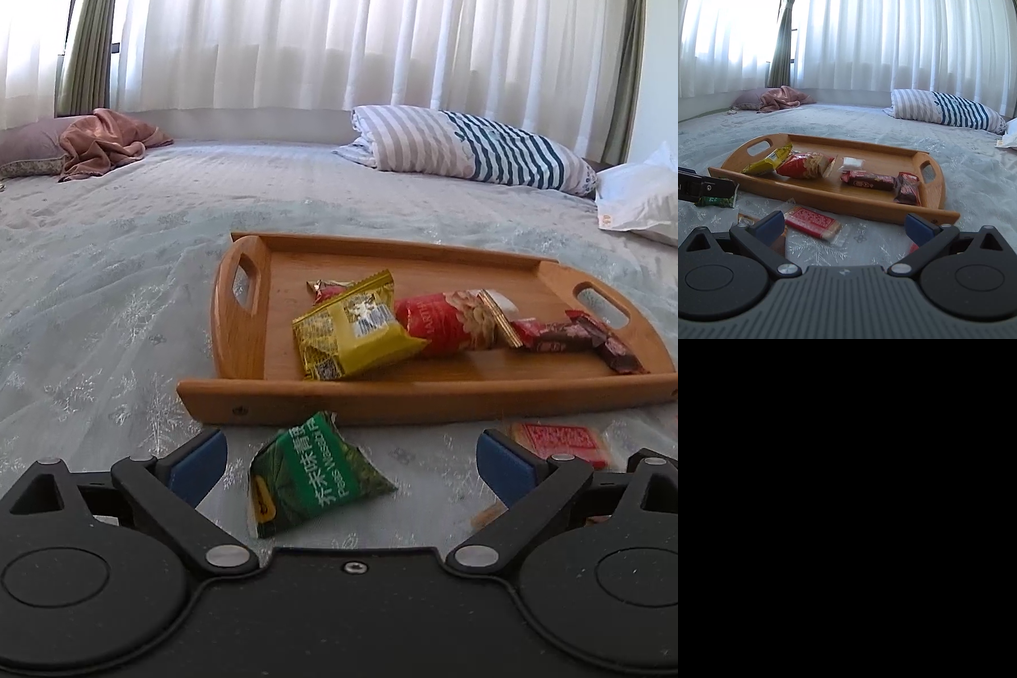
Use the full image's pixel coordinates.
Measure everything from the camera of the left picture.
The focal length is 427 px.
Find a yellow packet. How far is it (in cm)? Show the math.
Pixel: (352, 328)
Edges: (299, 354), (395, 314)
Size in pixels = √((395 - 299)² + (354 - 314)²) = 104 px
True size ≈ 5.9 cm
Distance from the camera = focal length · true size / size in pixels = 427 · 5.9 / 104 = 24.2 cm
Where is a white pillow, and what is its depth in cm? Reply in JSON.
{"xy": [670, 206], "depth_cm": 82.9}
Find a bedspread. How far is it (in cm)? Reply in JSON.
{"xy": [45, 313], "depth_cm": 25.0}
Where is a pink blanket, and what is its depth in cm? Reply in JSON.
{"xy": [102, 143], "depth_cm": 85.8}
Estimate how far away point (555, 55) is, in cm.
140.7
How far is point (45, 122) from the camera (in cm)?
90.8
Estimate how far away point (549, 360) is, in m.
0.29
